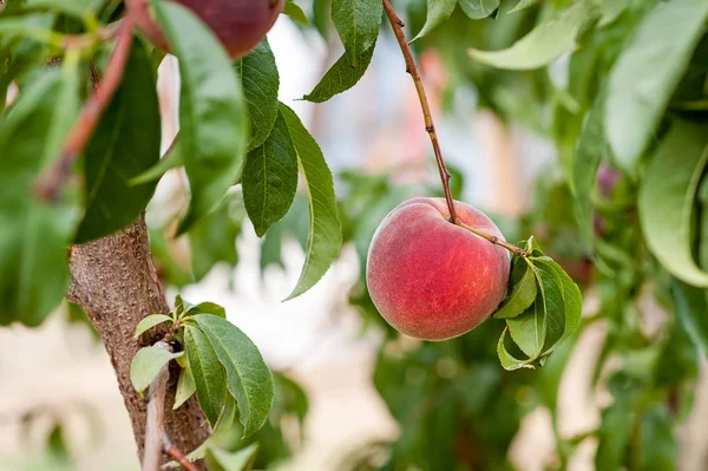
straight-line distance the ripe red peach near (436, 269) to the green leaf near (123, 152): 21.1 cm
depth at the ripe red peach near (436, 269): 69.4 cm
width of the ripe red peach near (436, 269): 7.4 cm
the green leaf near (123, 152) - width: 2.9 cm
